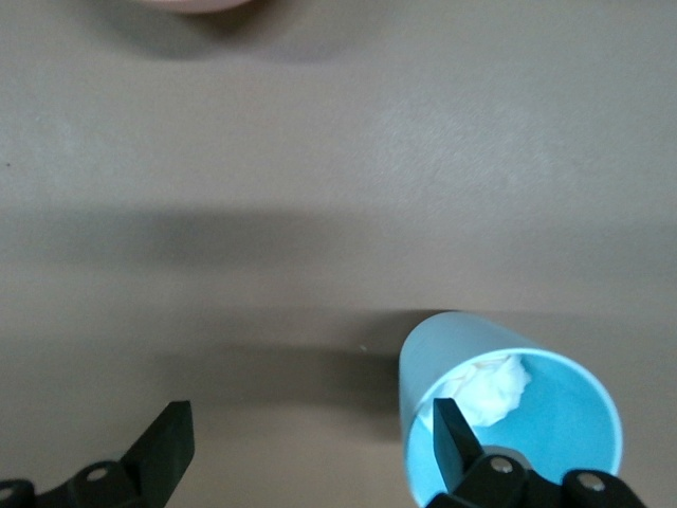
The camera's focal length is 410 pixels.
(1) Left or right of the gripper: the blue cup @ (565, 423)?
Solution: right
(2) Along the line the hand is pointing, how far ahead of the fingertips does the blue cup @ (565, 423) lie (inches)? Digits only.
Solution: 0.4
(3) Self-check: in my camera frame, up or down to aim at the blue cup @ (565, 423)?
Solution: down
